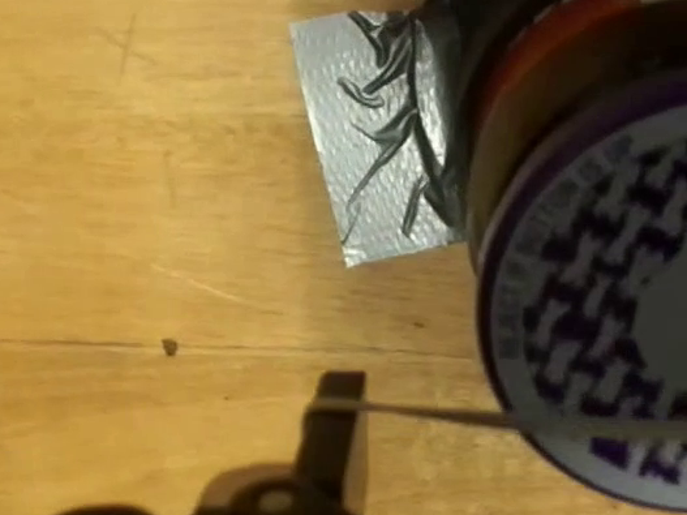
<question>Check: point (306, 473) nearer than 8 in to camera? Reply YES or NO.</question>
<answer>YES.</answer>
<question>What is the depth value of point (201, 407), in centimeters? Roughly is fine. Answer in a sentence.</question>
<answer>Relative to the camera, point (201, 407) sits at a depth of 31 cm.</answer>
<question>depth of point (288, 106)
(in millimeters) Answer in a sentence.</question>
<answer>Along the camera's viewing axis, point (288, 106) is 264 mm out.</answer>
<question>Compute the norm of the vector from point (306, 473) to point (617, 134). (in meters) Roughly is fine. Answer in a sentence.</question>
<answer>Going straight from point (306, 473) to point (617, 134) covers 0.06 m.</answer>
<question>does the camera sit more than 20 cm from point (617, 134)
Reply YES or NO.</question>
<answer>NO.</answer>
